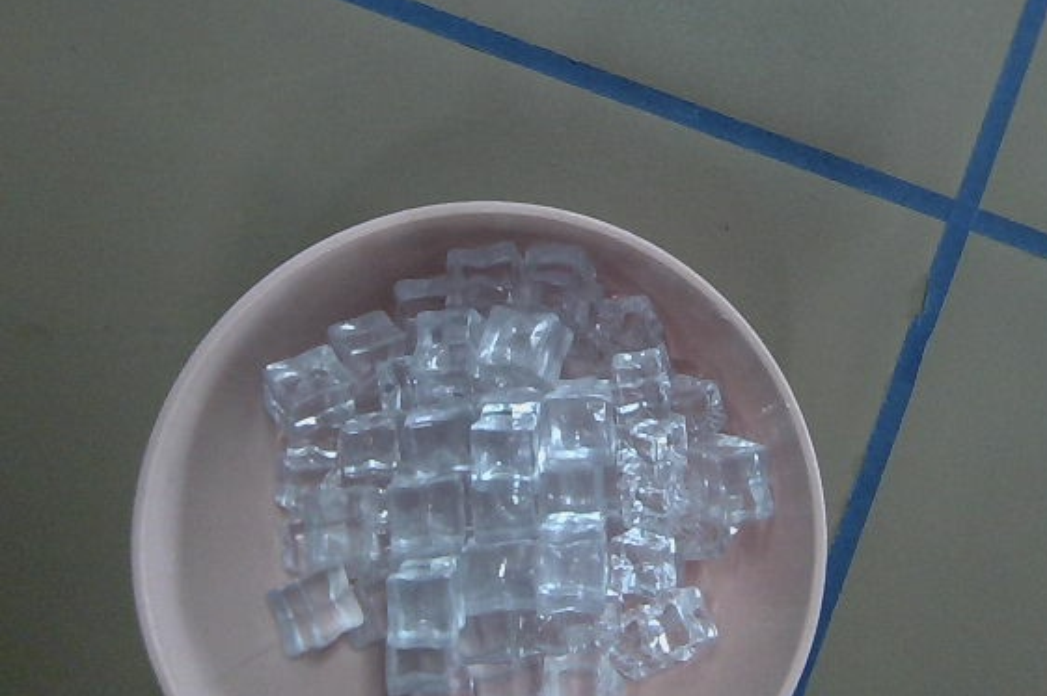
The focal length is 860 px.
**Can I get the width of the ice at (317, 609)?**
Around 2.7 centimeters, I'd say.

